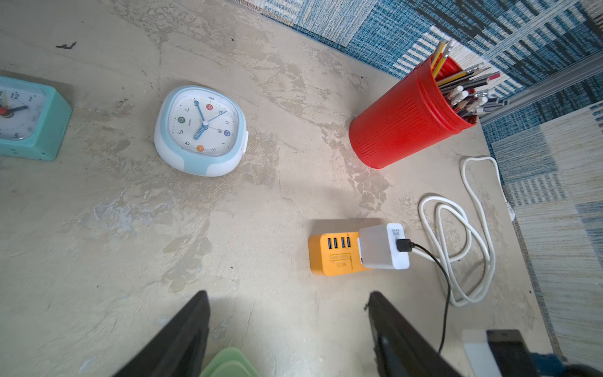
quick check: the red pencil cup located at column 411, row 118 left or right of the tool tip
right

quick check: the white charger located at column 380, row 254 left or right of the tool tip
right

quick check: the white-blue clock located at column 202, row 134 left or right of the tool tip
left

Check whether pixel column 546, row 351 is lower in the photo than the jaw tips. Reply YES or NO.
YES

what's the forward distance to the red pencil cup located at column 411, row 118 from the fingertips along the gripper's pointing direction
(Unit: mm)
239mm

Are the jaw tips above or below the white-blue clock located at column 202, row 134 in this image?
below

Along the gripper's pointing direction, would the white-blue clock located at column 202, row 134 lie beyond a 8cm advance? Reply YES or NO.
YES

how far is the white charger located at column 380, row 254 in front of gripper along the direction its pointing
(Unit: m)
0.131m

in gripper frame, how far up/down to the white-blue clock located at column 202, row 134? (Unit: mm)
up by 25mm

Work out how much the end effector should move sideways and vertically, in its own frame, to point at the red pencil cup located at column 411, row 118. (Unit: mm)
right by 168mm, up by 30mm

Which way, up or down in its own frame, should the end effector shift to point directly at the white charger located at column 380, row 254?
down

